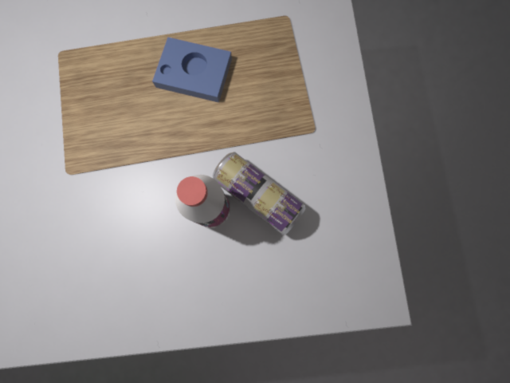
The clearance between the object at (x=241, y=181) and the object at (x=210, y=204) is 0.5 cm.
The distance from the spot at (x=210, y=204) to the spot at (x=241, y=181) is 8.5 cm.
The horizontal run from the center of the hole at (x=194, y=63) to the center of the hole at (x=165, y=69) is 4.6 cm.
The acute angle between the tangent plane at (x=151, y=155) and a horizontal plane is 0 degrees.
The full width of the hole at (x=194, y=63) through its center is 4.1 cm.
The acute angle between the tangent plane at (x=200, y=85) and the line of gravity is 90 degrees.
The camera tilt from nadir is 11 degrees.
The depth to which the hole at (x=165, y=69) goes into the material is 0.8 cm.
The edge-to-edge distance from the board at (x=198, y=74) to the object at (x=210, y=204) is 14.4 cm.
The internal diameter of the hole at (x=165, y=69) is 1.8 cm.
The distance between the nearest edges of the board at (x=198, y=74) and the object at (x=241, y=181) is 9.7 cm.
